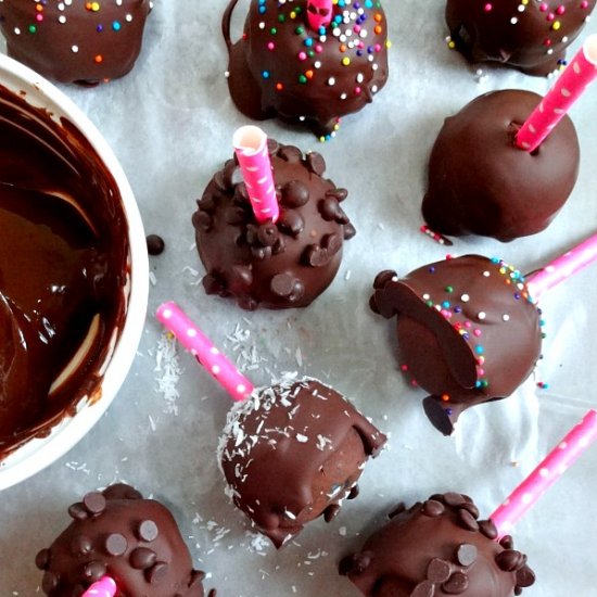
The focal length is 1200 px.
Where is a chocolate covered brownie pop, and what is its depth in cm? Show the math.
Location: (283, 442)
Opposite edges: (166, 303), (338, 509)
Size in the image = √((338 - 166)² + (509 - 303)²) = 268 px
True size ≈ 7.2 cm
Depth = focal length × true size / size in the image = 1200 × 7.2 / 268 = 32.2 cm
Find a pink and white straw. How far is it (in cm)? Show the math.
Location: (204, 351)
Opposite edges: (161, 305), (246, 396)
Size in the image = √((246 - 161)² + (396 - 305)²) = 125 px
True size ≈ 3.6 cm
Depth = focal length × true size / size in the image = 1200 × 3.6 / 125 = 34.6 cm
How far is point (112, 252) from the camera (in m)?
0.31
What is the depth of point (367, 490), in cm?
35.7
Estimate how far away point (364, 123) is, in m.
0.36
